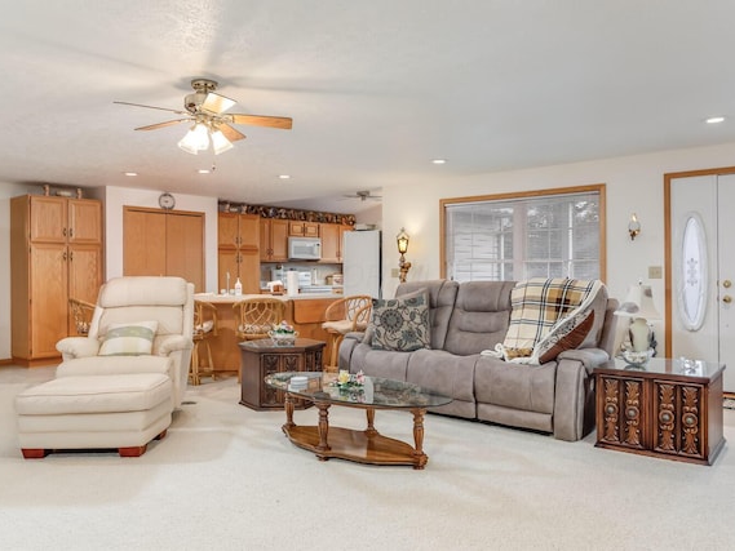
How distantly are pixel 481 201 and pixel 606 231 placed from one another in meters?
1.47

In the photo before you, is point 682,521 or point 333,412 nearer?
point 682,521

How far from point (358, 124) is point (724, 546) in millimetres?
3390

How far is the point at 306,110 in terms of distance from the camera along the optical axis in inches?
153

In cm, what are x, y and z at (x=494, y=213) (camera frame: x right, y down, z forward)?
(147, -72, 644)

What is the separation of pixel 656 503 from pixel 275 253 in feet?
24.3

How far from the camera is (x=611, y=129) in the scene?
14.5 ft

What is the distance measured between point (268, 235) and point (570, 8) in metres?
7.23

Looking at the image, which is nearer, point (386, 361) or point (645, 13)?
point (645, 13)

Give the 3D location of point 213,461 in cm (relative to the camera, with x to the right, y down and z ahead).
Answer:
(-88, 107, 322)

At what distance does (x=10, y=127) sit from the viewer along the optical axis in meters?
4.31

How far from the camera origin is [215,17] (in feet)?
8.18

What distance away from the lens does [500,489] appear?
274 cm

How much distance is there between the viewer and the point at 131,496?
271 cm

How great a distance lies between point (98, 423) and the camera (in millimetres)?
3249

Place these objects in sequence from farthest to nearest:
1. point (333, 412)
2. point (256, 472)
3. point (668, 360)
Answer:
point (333, 412) → point (668, 360) → point (256, 472)

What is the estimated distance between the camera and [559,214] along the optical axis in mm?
5937

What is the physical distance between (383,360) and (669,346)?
2.82 meters

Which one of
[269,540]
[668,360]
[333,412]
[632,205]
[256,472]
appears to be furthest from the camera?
[632,205]

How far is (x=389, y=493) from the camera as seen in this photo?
2.70 m

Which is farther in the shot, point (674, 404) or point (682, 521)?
point (674, 404)

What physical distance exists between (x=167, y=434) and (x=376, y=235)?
441 cm

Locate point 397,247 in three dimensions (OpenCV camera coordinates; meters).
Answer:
(0.38, -0.37, 7.17)
